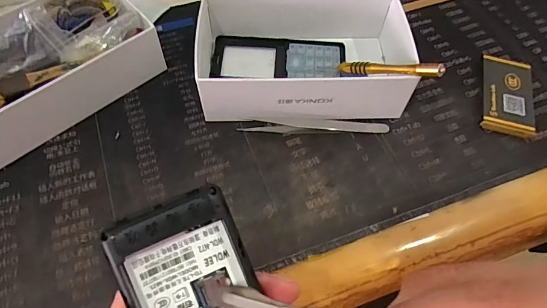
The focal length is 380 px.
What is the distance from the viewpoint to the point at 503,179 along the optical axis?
31.6cm

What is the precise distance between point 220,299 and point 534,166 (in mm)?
300

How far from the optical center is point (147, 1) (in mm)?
412

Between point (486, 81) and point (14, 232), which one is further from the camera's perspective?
point (486, 81)

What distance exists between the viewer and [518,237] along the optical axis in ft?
1.005

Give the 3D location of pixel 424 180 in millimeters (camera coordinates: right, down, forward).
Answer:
(123, 21, 314)

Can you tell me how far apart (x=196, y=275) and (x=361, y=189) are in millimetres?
173

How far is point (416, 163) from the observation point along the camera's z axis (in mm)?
323

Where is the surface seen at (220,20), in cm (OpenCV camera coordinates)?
(-5.1, -12.9, 37.0)

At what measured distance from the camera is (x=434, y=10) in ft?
1.378

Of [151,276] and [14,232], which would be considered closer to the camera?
[151,276]

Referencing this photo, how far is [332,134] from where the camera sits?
1.102 feet

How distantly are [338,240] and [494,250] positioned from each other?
125 millimetres

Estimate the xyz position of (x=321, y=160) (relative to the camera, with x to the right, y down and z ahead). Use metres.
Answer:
(0.040, 0.006, 0.320)

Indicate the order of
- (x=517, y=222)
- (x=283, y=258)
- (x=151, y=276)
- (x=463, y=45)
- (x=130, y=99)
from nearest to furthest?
(x=151, y=276)
(x=283, y=258)
(x=517, y=222)
(x=130, y=99)
(x=463, y=45)

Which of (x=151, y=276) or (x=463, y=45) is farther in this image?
(x=463, y=45)

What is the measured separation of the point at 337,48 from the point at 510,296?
0.301 meters

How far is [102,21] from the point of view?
33.4 centimetres

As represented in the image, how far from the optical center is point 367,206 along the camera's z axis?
30.1 cm

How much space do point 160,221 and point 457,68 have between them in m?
0.327

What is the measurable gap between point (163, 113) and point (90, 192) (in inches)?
3.50

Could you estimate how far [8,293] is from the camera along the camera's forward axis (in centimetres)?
26.5

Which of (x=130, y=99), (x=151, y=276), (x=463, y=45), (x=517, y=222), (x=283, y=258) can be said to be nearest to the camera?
(x=151, y=276)
